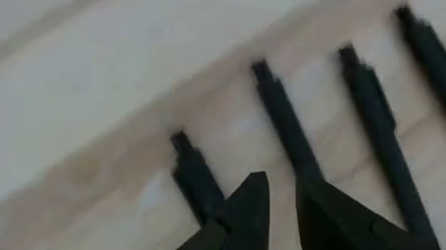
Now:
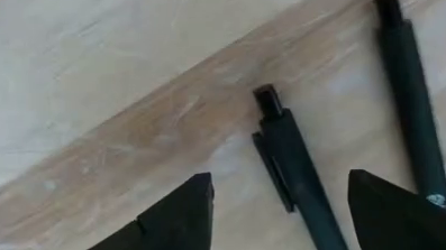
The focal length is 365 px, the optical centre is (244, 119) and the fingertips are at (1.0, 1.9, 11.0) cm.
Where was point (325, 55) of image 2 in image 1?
[222, 108]
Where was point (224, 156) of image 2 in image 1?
[151, 191]
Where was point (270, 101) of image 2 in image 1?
[183, 142]
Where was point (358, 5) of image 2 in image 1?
[242, 71]
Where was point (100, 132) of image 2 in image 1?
[47, 176]
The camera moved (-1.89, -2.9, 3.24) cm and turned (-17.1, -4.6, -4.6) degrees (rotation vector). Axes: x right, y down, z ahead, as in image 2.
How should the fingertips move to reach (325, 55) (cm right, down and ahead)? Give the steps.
Same point in image 1: (222, 108)
Lens distortion: small
Corrected for the turn = (222, 108) rotated by (17.1, 4.6, 4.6) degrees = (257, -6)
Parallax in x = 257 - 325 = -68 px
Pixels from centre = 257 - 244 = 13 px
Depth = (focal length * move right - pixels from centre * move ahead) / parallax = (365 * (-1.89) - 13 * 3.24) / (-68) = (-689.85 - 42.12) / (-68) = -731.97 / (-68) = 10.8 cm
Right of the camera = (x - centre x) * depth / focal length = (325 - 244) * 10.8 / 365 = 2.4 cm
Down from the camera = (y - centre y) * depth / focal length = (55 - 119) * 10.8 / 365 = -1.9 cm
Offset = (right, down, depth) - fingertips = (2.4, -1.9, 10.8) - (1.0, 1.9, 11.0) = (1.4, -3.8, -0.2) cm
Would closing now pinch that exact spot? no
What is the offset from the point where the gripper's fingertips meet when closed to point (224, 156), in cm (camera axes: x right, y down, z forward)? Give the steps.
Same point in image 1: (151, 191)
Lens distortion: small
Corrected for the turn = (151, 191) rotated by (17.1, 4.6, 4.6) degrees = (182, 74)
Parallax in y = 74 - 156 = -82 px
Pixels from centre = 74 - 119 = -45 px
Depth = (focal length * move down - pixels from centre * move ahead) / parallax = (365 * (-2.9) - (-45) * 3.24) / (-82) = (-1058.5 - (-145.8)) / (-82) = -912.7 / (-82) = 11.1 cm
Right of the camera = (x - centre x) * depth / focal length = (224 - 244) * 11.1 / 365 = -0.6 cm
Down from the camera = (y - centre y) * depth / focal length = (156 - 119) * 11.1 / 365 = 1.1 cm
Offset = (right, down, depth) - fingertips = (-0.6, 1.1, 11.1) - (1.0, 1.9, 11.0) = (-1.6, -0.8, 0.1) cm
Would closing now pinch that exact spot? yes
